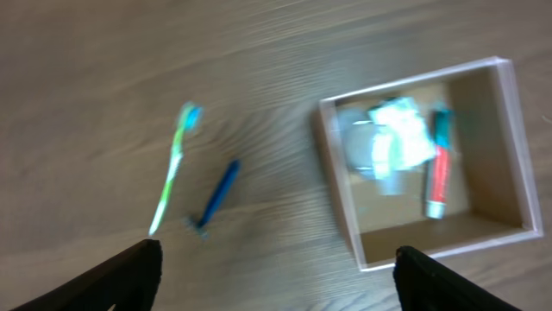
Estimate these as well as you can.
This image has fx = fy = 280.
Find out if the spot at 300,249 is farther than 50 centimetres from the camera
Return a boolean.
False
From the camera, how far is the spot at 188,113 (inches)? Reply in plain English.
Along the camera's viewing axis, the spot at 188,113 is 15.5 inches out.
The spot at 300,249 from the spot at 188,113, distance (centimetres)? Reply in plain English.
The vector from the spot at 300,249 to the spot at 188,113 has a length of 24.8 centimetres.
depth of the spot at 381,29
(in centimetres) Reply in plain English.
The spot at 381,29 lies at roughly 38.1 centimetres from the camera.
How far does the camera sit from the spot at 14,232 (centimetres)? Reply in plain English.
The range from the camera to the spot at 14,232 is 40.4 centimetres.
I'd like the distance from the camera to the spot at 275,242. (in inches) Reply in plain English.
The spot at 275,242 appears at a camera distance of 15.6 inches.
